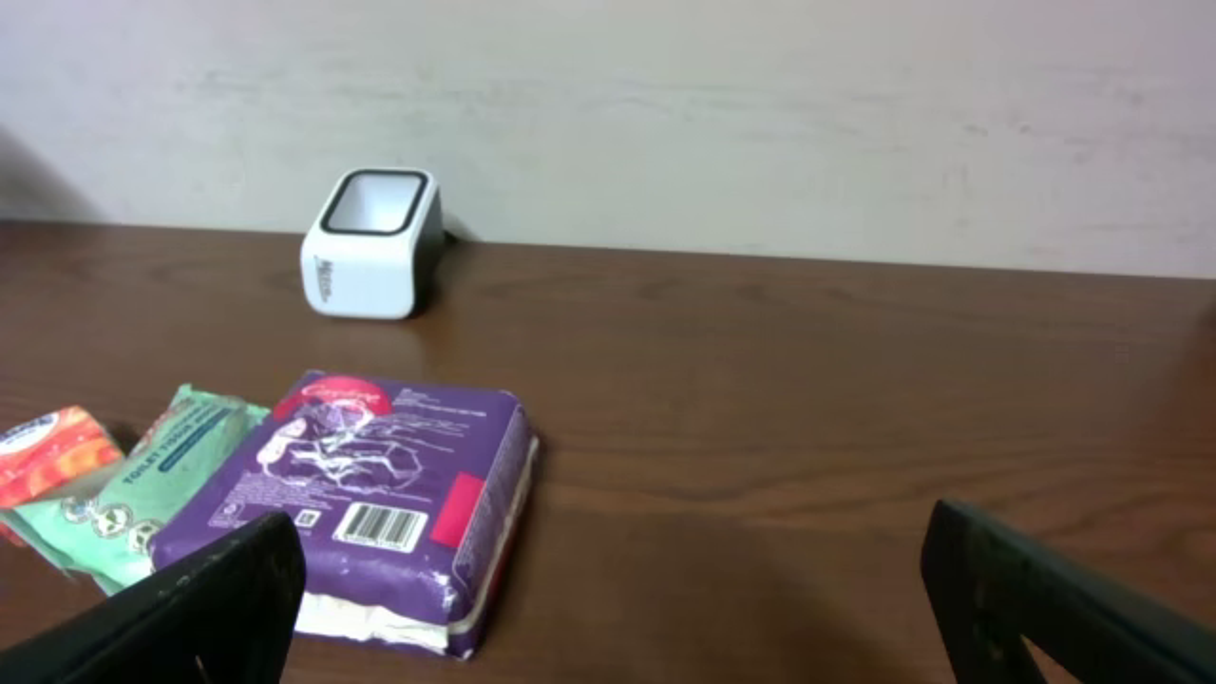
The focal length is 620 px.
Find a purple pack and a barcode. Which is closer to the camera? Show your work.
Purple pack: at (390, 462), depth ≈ 26.2 cm
Barcode: at (377, 525), depth ≈ 23.4 cm
Depths: 23.4 < 26.2
Closer to the camera: barcode
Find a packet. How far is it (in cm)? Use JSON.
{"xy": [90, 532], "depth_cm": 25.3}
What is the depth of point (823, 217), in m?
0.56
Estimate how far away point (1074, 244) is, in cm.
54.8
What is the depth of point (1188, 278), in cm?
55.1
